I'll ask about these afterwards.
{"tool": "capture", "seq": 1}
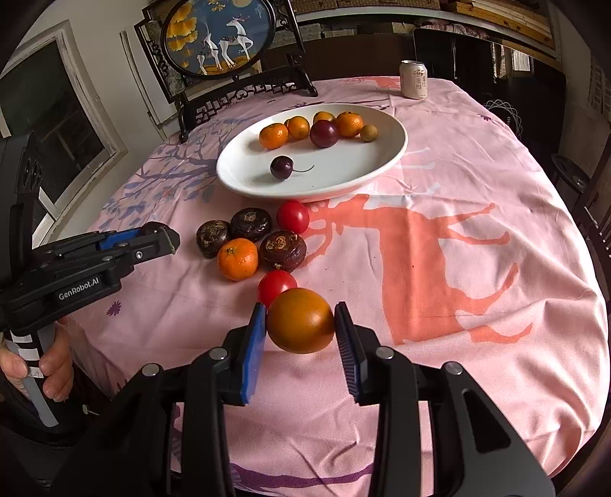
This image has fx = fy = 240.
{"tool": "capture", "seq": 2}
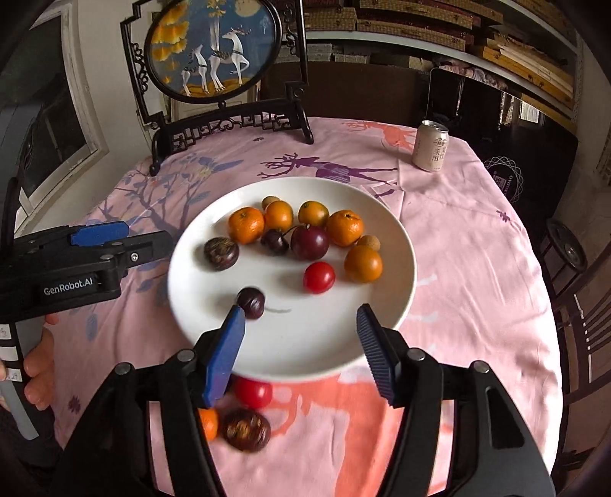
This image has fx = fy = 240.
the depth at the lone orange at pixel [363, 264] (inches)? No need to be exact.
8
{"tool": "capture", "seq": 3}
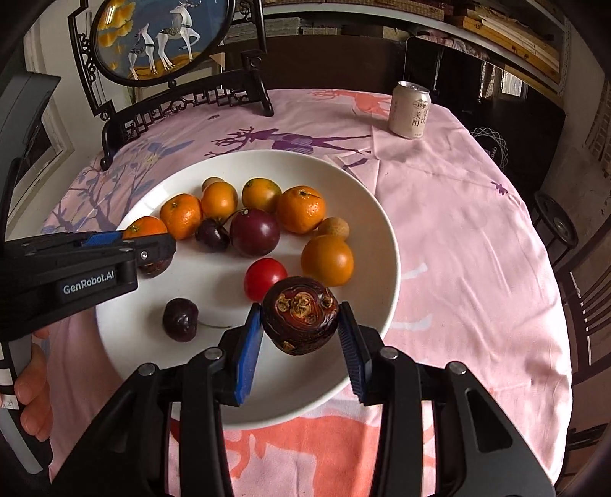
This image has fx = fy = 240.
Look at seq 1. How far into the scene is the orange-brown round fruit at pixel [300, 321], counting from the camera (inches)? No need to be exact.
4
